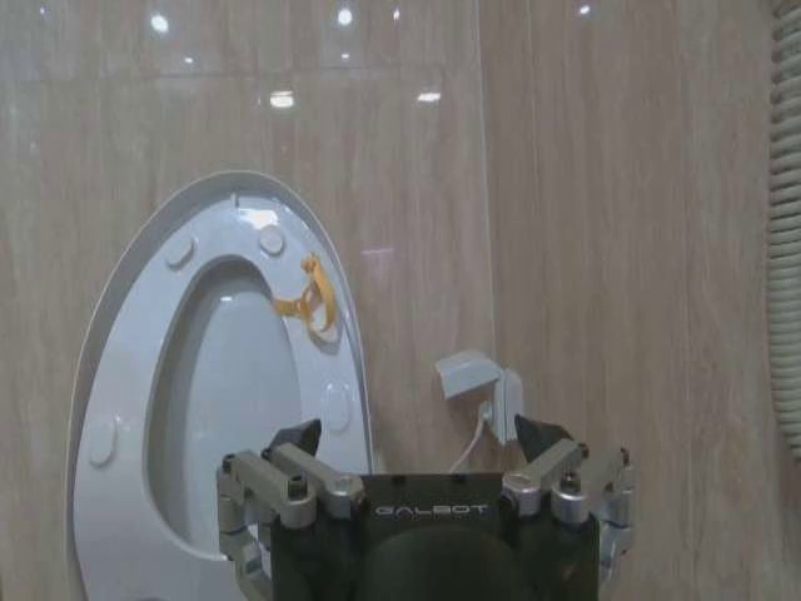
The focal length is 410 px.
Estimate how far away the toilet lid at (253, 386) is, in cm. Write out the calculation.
True size ≈ 37.2 cm
Edges: (75, 386), (364, 386)
Size in pixels = 364 - 75 = 289 px
Depth = focal length × true size / size in pixels = 410 × 37.2 / 289 = 52.8 cm
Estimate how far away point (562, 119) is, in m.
0.573
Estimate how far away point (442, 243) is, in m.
0.890
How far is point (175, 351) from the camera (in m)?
0.560
